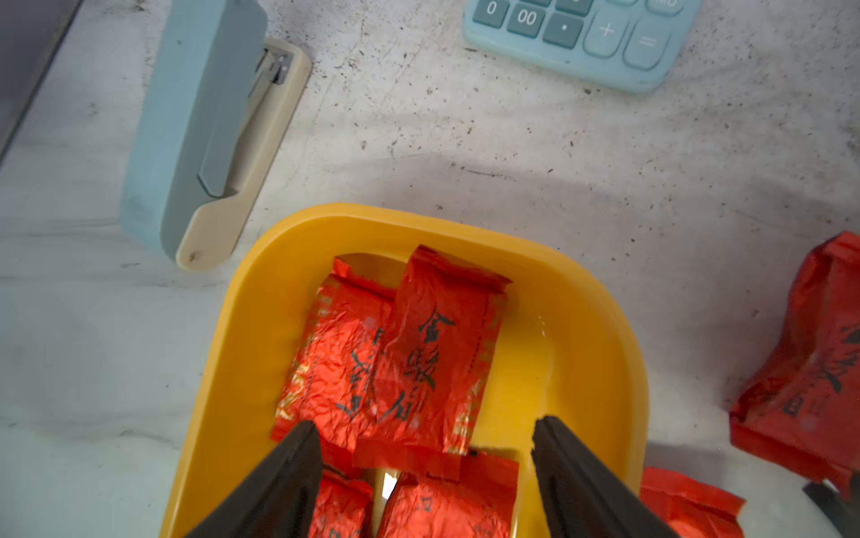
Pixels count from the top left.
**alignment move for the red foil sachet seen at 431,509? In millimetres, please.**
Adjust 3 mm right and 74 mm down.

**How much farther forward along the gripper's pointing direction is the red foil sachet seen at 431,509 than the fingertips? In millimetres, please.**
Roughly 17 mm ahead of the tips.

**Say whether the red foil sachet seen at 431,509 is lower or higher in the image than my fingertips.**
In the image, the red foil sachet seen at 431,509 appears lower than the fingertips.

